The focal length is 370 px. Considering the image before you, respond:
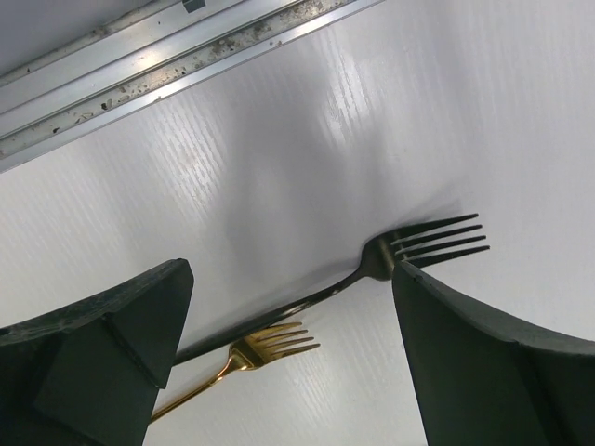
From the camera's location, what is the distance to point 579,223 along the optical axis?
19.3 cm

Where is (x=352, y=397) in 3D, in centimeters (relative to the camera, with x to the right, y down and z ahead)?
(3.3, 10.8, 23.0)

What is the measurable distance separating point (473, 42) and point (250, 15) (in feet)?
0.35

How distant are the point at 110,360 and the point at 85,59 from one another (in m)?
0.17

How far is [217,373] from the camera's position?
22.2 centimetres

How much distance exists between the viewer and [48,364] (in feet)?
0.22

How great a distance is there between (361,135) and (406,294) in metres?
0.08

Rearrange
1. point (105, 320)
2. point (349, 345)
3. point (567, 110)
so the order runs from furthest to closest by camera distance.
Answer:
point (349, 345)
point (567, 110)
point (105, 320)

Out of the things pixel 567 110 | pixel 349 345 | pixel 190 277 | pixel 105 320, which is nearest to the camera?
pixel 105 320

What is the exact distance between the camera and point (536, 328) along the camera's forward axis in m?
0.08

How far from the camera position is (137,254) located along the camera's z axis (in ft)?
0.64

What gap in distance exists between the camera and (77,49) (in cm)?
19.2

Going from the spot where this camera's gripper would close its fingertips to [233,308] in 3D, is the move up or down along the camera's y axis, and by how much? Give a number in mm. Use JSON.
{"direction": "down", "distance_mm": 31}

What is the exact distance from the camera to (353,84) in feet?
0.55

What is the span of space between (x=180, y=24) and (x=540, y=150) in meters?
0.19

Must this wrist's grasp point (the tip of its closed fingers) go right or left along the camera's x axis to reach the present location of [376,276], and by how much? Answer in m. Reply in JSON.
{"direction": "right", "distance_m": 0.045}

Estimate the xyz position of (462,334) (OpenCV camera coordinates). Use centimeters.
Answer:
(3.7, 2.5, 8.3)

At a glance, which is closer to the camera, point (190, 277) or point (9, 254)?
point (190, 277)

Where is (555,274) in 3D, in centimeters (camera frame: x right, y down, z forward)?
(14.3, 2.7, 20.3)

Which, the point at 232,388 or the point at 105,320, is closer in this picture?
the point at 105,320

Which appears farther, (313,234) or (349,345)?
(349,345)

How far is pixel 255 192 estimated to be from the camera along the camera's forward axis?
0.18 metres

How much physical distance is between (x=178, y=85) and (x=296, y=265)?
4.37 inches

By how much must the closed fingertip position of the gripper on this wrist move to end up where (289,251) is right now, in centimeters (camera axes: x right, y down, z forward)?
(-0.2, -0.3, 4.6)

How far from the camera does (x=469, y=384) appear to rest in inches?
3.10

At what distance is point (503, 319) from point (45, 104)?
229 mm

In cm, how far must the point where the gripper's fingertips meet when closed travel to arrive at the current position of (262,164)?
5.8
